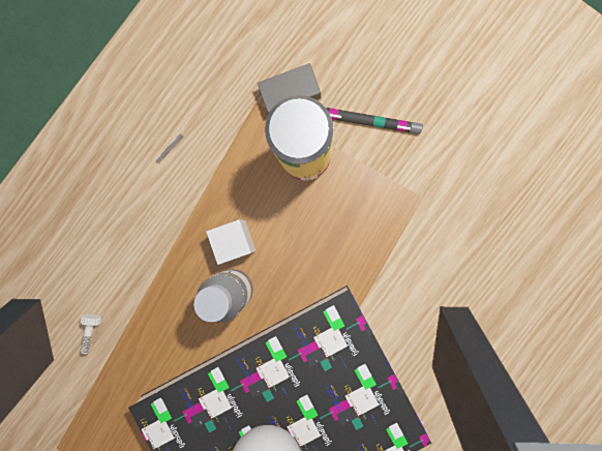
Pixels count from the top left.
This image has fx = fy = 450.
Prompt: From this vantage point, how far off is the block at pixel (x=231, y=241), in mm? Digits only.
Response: 444

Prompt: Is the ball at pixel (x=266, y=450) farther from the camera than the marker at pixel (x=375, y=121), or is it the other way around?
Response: marker

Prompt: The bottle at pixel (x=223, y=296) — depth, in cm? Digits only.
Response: 38.7

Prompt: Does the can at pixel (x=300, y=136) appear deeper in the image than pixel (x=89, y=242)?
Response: No.

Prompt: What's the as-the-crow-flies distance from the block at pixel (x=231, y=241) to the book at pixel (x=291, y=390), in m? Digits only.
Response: 0.158

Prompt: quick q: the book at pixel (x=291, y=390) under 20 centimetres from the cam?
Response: No.

